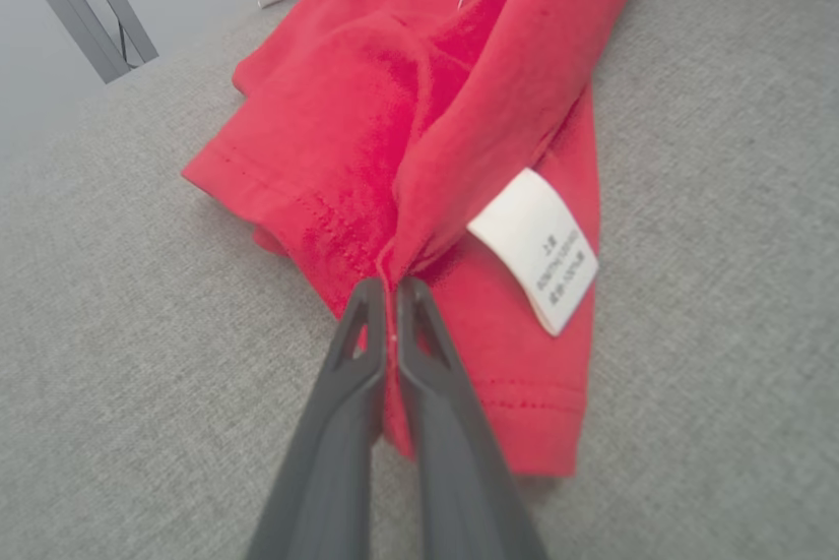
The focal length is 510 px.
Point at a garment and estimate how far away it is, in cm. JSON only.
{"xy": [400, 104], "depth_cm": 15.4}
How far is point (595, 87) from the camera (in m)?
0.182
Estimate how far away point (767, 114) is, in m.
0.160
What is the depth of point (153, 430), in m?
0.129
